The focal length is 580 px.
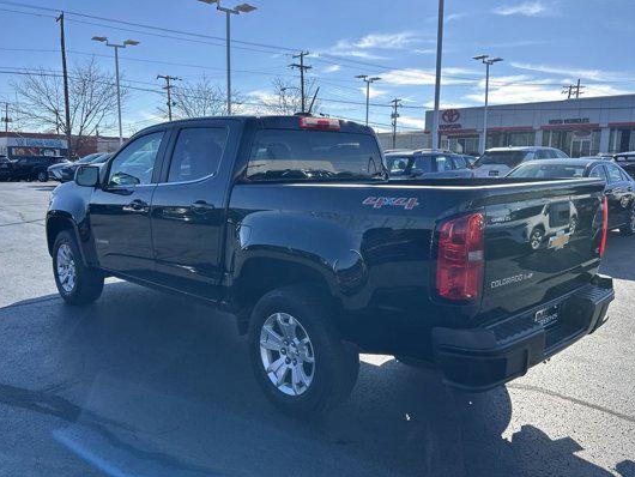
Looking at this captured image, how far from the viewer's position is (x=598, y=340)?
5.36 meters

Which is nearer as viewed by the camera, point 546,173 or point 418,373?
point 418,373

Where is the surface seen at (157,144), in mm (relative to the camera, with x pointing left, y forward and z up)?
(1411, 5144, 829)

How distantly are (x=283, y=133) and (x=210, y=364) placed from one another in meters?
1.98

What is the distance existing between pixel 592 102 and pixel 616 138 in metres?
3.44

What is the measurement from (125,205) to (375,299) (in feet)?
9.81

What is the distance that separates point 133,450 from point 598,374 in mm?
3504

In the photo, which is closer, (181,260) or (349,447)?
(349,447)

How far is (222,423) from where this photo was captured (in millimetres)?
3756

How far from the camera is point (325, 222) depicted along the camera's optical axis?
11.6 ft

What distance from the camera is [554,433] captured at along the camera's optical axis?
3.62 m

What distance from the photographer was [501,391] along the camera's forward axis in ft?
14.0

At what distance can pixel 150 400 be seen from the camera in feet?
13.3

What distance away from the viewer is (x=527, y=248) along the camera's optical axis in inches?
133

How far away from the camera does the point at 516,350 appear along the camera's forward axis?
3.05 metres

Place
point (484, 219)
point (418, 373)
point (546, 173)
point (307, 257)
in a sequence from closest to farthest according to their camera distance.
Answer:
1. point (484, 219)
2. point (307, 257)
3. point (418, 373)
4. point (546, 173)

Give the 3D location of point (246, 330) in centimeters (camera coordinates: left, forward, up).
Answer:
(54, 442, -70)

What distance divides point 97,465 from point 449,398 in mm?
2384

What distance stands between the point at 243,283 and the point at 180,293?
92 cm

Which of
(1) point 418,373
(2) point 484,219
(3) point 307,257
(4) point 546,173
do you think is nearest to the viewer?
(2) point 484,219

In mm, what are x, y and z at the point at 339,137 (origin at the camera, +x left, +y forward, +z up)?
(-190, 4983, 866)

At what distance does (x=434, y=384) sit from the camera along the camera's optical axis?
4.46 m

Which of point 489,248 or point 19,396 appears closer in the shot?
point 489,248
